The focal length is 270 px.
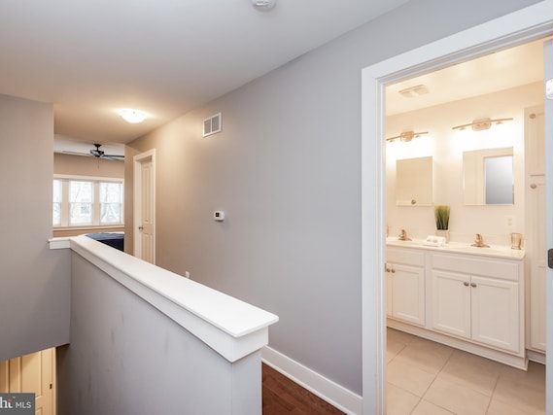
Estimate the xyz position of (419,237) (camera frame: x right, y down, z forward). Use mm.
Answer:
(1626, 343, 3076)

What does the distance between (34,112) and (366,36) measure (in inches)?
134

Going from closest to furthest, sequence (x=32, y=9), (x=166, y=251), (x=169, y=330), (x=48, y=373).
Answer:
(x=169, y=330) < (x=32, y=9) < (x=166, y=251) < (x=48, y=373)

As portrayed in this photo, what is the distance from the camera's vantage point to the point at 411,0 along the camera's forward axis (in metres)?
1.44

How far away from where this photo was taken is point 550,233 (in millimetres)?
1127

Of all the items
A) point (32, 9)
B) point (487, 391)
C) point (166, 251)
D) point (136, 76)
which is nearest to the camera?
point (32, 9)

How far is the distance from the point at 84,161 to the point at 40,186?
4546 millimetres

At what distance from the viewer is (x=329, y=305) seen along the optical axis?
1.84 meters

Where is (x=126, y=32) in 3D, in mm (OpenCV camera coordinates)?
(-971, -1136, 1776)

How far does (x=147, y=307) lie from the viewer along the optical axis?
4.40ft

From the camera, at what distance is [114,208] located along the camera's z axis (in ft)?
24.2

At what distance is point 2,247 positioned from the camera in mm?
2787

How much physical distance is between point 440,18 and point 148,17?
163 centimetres

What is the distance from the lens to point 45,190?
2.99 m

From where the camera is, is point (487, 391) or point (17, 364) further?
point (17, 364)

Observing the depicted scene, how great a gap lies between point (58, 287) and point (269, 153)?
9.22 ft

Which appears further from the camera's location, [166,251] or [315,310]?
[166,251]

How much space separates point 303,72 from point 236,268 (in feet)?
5.95

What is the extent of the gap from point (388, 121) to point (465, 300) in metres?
2.12

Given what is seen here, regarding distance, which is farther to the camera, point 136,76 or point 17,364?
point 17,364

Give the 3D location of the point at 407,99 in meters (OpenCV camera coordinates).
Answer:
(1.37, -1.12, 2.81)

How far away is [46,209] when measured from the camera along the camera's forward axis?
9.84 ft

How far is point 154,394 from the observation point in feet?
4.11
